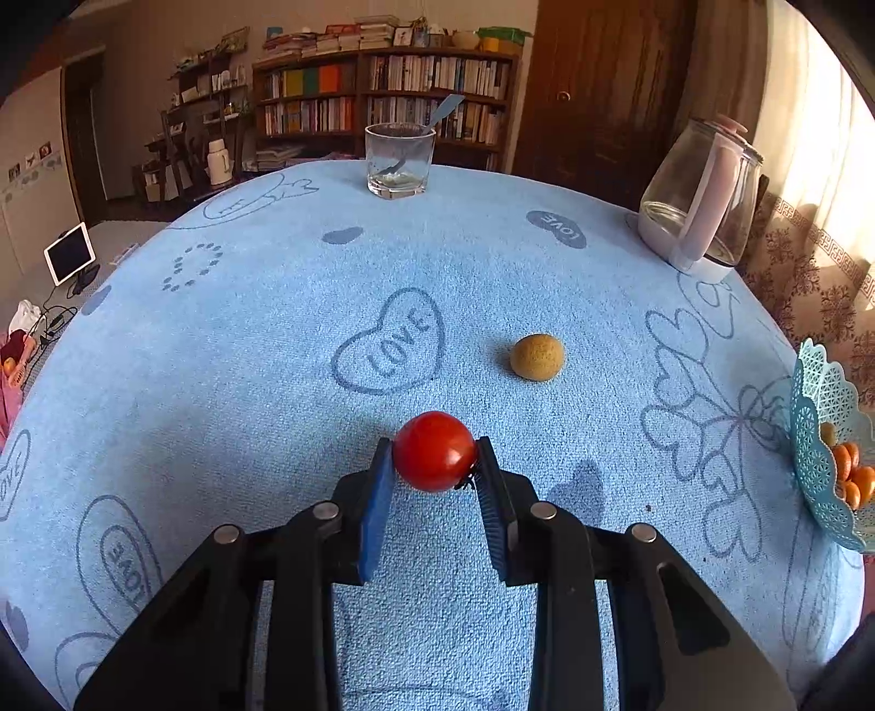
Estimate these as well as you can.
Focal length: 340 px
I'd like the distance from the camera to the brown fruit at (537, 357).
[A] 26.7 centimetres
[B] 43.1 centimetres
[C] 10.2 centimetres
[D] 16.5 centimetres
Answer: [D] 16.5 centimetres
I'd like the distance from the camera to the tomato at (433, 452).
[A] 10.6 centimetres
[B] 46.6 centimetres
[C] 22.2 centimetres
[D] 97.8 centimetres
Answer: [A] 10.6 centimetres
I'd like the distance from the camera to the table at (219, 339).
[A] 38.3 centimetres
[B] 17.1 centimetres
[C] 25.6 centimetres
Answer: [B] 17.1 centimetres
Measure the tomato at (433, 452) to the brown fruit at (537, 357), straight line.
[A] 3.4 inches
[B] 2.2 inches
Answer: [A] 3.4 inches
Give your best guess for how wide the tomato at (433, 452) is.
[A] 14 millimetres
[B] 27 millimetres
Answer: [B] 27 millimetres
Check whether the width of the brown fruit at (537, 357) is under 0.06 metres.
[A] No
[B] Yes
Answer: [B] Yes
